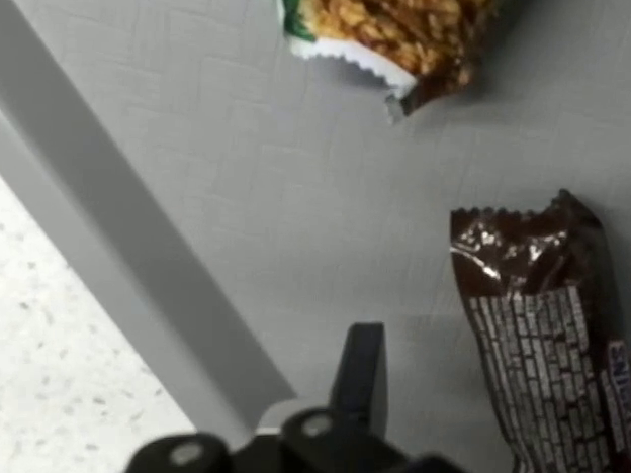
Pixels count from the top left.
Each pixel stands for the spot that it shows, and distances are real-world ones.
Distance of the spot at (624, 100) relative to the spot at (497, 89)? No need to be exact.
Answer:
around 29 mm
Distance of the brown bar seen at (550, 385) relative to the spot at (257, 89)? No need to be exact.
Answer:
around 95 mm
Distance of the spot at (276, 92) relative to the spot at (88, 386)? No need to be exact.
Answer:
around 100 mm
Distance of the spot at (228, 204) relative to the spot at (165, 210)? No need to be exact.
Answer:
around 16 mm
From the camera, how far is the brown bar seen at (550, 385)? No need to be exact.
Answer:
around 151 mm
Find the depth of the spot at (624, 100). No need to be exact.
Answer:
around 157 mm
What is the distance between the camera and the spot at (165, 210)? No need to be exact.
Answer:
around 192 mm
Please tell me the depth of the spot at (257, 89) as seen from the camera. No need to be exact.
Answer:
around 178 mm
